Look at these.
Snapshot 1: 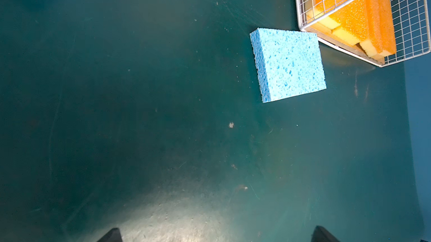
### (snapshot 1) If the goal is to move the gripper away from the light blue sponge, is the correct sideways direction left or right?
left

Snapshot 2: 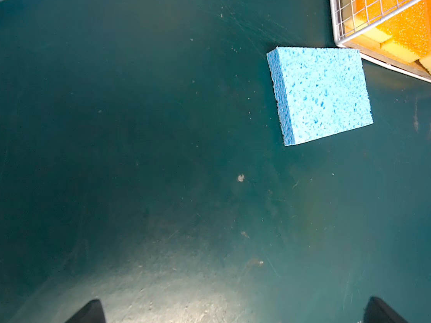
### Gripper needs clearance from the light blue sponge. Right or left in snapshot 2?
left

